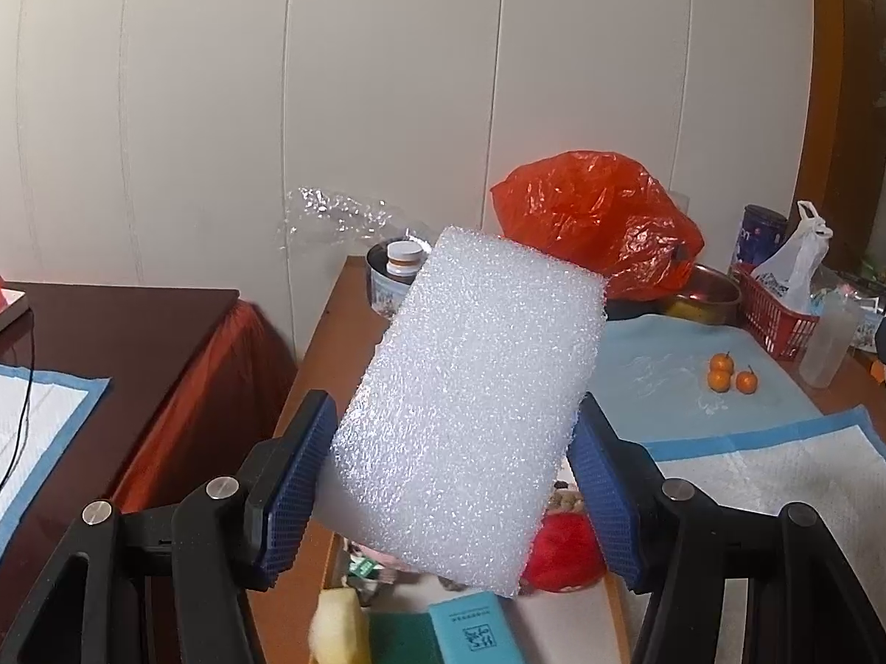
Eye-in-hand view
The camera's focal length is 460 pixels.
Q: Which side of the frame, left or right, is free of the red plastic bag @ (594, 211)?
A: left
Q: If an object sitting exactly at the photo's centre swapped places with the red plastic bag @ (594, 211), which way would the red plastic bag @ (594, 211) move, left or right?
A: left
